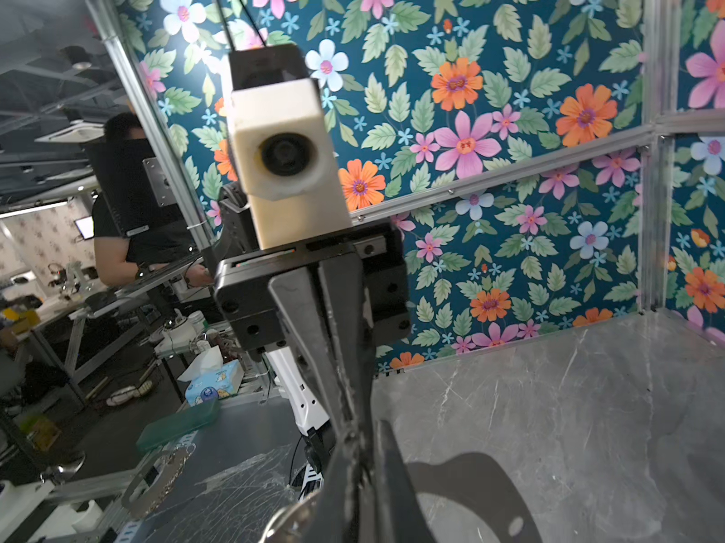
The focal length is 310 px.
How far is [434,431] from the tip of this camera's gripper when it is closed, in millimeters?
589

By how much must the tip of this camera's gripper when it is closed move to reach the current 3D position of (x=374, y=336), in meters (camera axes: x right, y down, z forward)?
(0.007, -0.011, 0.088)

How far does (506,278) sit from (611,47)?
0.493 meters

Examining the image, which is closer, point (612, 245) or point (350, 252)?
point (350, 252)

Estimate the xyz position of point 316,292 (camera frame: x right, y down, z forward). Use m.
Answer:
(-0.022, 0.009, 0.153)

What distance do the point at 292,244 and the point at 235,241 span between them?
11.6 centimetres

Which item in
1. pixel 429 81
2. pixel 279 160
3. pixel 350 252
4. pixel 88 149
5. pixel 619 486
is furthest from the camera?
pixel 88 149

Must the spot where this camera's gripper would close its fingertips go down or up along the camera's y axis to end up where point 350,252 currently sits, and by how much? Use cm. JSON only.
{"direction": "up", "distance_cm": 5.7}

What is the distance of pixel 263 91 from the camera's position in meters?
0.098

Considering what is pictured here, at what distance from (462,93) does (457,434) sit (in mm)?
647

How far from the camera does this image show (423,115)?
65.0cm

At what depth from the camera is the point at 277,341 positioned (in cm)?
17.9

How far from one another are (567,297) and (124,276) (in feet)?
4.501

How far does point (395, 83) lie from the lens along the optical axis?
631 mm

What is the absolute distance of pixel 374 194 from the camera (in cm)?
71.3

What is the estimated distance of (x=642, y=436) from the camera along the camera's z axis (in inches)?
19.19

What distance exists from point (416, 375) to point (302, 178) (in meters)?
0.712

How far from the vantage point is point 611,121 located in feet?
2.083

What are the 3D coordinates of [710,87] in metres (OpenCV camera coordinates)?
(0.609, -0.304, 0.513)

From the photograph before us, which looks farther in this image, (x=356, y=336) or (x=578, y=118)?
(x=578, y=118)

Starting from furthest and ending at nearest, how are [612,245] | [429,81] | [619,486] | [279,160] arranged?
[612,245], [429,81], [619,486], [279,160]

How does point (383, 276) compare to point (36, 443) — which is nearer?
point (383, 276)

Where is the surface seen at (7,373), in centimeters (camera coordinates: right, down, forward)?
(-221.2, 59.6, 195.8)

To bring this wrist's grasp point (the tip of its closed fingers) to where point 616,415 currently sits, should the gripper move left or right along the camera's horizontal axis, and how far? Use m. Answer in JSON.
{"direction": "right", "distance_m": 0.438}

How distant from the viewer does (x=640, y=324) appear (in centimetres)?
68.7

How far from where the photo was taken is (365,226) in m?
0.177

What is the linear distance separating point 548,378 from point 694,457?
222 millimetres
